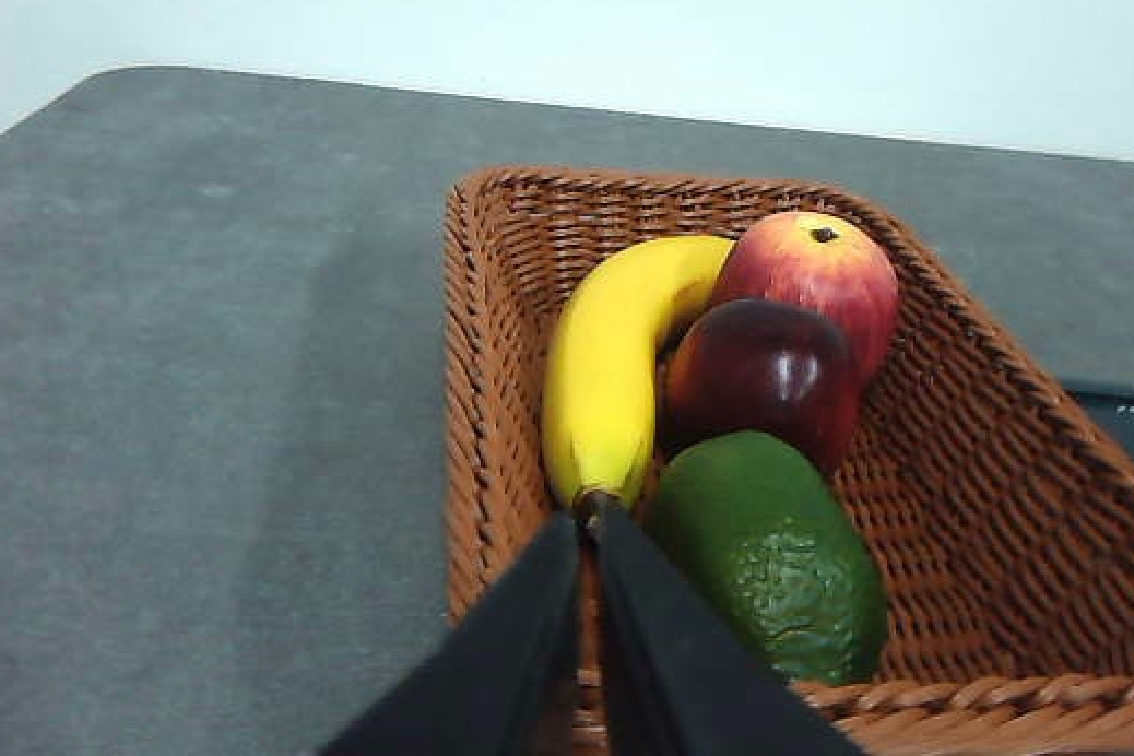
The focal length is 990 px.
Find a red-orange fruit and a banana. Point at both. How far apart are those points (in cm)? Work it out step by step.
Red-orange fruit: at (813, 272), depth ≈ 35.5 cm
Banana: at (615, 363), depth ≈ 32.7 cm
Gap across the image ≈ 7.8 cm
Depth gap = 35.5 - 32.7 = 2.8 cm
Distance = √(gap across the image² + depth gap²) = √(7.8² + 2.8²) = 8.3 cm
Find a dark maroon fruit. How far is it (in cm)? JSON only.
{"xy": [763, 379], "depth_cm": 31.0}
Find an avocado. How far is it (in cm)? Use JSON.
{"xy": [770, 556], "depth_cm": 23.5}
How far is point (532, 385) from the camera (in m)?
0.353
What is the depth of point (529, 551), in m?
0.110
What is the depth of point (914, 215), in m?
0.622
